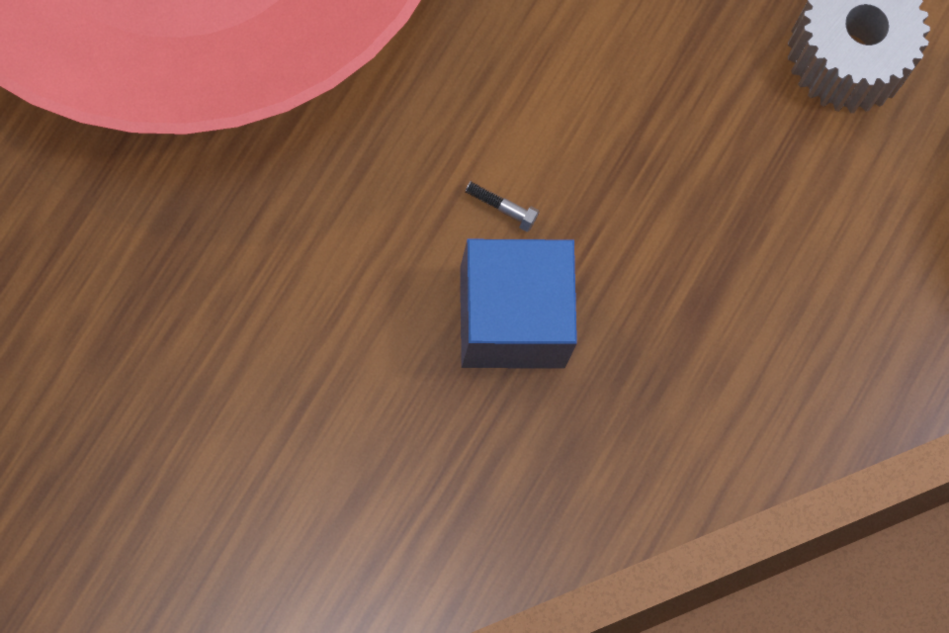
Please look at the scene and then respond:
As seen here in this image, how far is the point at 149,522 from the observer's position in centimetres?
62.7

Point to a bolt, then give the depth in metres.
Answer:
[505, 206], 0.652 metres

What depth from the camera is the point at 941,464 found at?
57.0cm

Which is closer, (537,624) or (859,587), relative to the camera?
(537,624)

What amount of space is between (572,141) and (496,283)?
0.06 m

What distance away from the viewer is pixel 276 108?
634 mm

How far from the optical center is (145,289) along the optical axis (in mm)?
643

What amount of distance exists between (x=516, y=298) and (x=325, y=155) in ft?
0.24

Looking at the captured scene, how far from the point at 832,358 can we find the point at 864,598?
67mm

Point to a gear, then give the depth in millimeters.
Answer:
[852,61], 651 millimeters

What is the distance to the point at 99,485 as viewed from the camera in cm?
62.8

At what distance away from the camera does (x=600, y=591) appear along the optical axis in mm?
556

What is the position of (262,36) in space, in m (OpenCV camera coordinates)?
(-0.058, -0.077, 0.656)

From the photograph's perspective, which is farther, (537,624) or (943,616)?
(943,616)

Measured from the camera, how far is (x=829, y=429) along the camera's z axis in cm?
64.8

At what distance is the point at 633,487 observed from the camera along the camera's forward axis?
639 millimetres

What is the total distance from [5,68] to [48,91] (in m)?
0.01

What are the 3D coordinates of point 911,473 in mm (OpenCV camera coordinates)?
(105, 37, 569)
